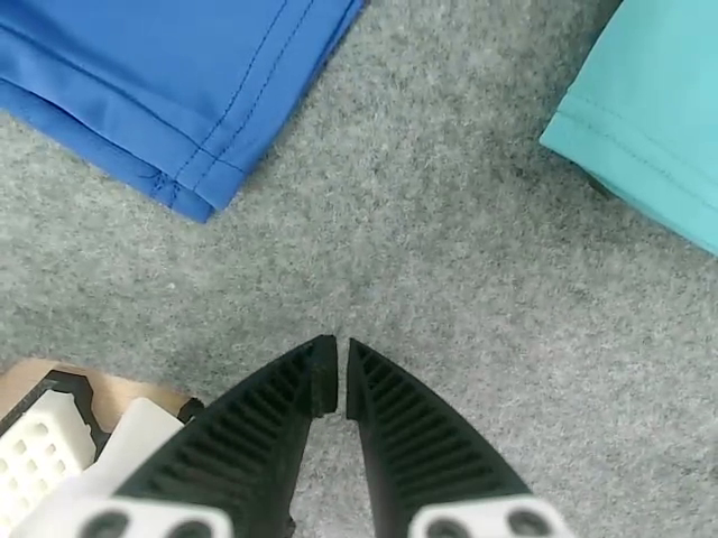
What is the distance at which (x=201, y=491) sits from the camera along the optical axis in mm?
80

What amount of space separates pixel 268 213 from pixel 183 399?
85mm

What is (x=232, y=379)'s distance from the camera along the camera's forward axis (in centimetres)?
20.4

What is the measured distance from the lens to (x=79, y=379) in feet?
0.67

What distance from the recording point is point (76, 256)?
185 millimetres

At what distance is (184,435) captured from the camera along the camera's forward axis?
91 mm

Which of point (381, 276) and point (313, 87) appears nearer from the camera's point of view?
point (313, 87)

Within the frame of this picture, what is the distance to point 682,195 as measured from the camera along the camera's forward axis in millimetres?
165

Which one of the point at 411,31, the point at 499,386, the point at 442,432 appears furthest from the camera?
the point at 499,386

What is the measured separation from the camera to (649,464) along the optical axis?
24.9cm

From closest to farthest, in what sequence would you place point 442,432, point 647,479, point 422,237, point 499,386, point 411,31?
point 442,432, point 411,31, point 422,237, point 499,386, point 647,479

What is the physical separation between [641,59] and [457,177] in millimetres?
70

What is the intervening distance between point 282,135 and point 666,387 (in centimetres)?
20.6

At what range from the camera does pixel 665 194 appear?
16.4 cm

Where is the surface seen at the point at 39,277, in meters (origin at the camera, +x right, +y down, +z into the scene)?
(-0.121, 0.003, 0.186)

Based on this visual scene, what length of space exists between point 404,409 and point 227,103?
12.5 cm

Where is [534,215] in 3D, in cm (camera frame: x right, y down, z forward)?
(6.6, -2.2, 20.3)

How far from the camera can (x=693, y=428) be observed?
0.25 meters

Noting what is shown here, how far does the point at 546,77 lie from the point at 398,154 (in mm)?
61

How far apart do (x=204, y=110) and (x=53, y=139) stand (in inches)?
2.01

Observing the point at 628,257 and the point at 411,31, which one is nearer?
the point at 411,31

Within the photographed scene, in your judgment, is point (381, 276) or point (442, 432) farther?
point (381, 276)

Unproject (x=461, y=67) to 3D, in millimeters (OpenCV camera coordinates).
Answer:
(33, -73, 183)
